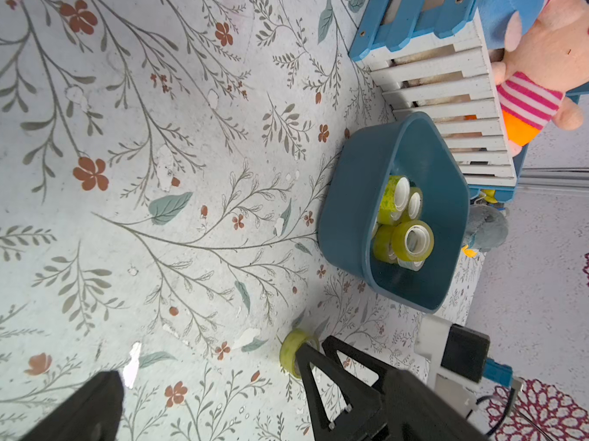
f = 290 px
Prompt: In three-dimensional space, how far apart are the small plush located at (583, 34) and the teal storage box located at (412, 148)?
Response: About 18.4 centimeters

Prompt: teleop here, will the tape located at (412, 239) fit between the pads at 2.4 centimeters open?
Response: No

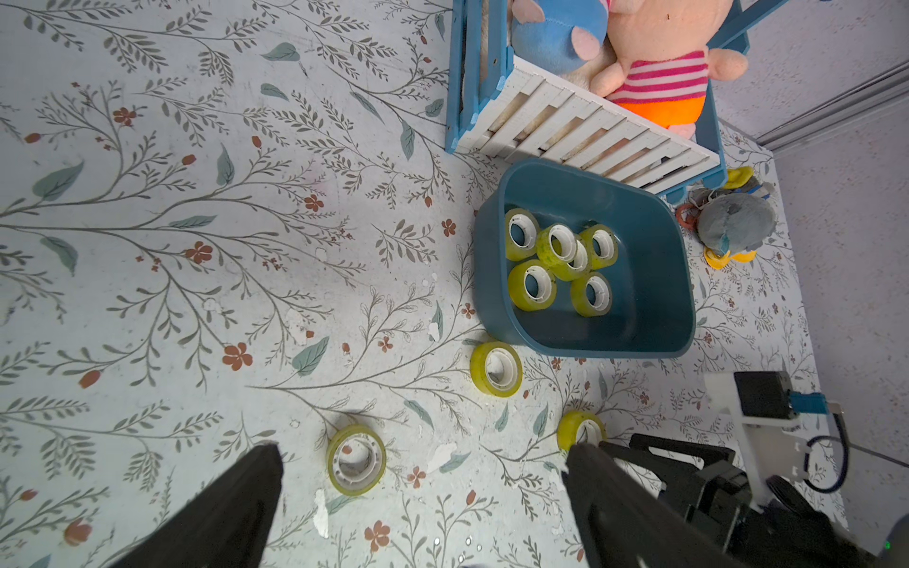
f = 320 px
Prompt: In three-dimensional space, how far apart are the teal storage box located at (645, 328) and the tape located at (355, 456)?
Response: About 35.0 centimeters

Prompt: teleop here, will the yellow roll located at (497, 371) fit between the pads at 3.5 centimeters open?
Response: No

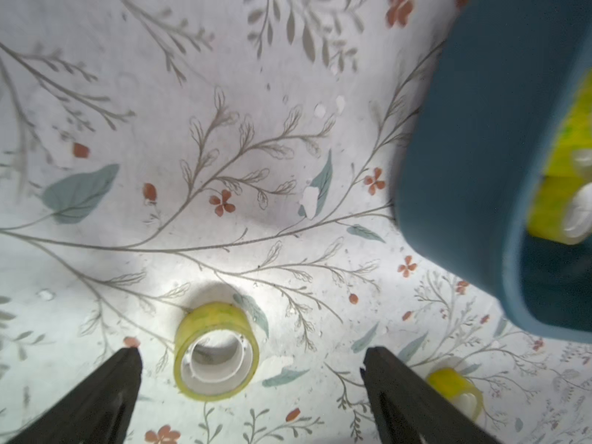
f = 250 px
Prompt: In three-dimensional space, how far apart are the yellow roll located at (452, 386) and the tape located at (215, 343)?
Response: About 19.0 centimeters

